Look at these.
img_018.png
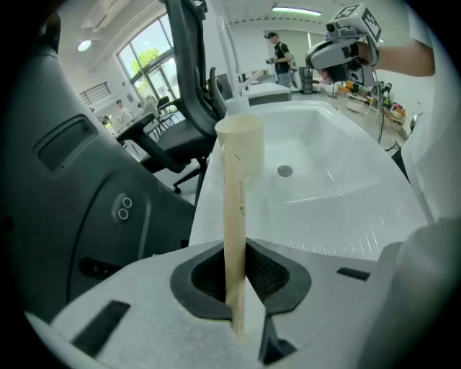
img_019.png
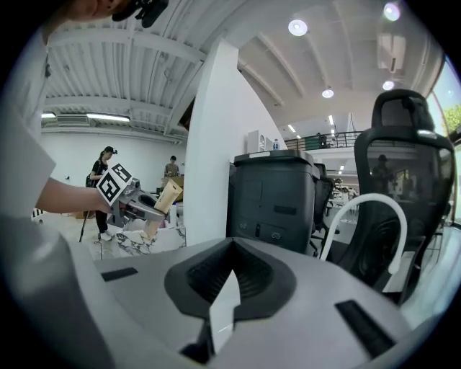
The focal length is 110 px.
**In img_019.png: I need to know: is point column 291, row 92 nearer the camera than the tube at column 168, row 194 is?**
no

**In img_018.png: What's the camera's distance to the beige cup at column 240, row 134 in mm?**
152mm

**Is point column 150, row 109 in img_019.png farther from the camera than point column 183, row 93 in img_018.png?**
yes

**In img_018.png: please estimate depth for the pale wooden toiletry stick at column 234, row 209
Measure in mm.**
81mm

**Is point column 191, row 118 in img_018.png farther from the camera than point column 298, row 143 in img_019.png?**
no

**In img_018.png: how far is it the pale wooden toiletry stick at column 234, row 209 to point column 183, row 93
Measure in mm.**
431mm

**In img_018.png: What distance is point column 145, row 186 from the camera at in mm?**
226mm

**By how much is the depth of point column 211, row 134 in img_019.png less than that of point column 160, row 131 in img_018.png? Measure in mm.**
1357mm

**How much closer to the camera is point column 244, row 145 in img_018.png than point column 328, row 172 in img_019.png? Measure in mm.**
3705mm

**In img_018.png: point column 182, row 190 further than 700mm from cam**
yes

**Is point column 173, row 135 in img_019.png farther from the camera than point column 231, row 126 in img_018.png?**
yes

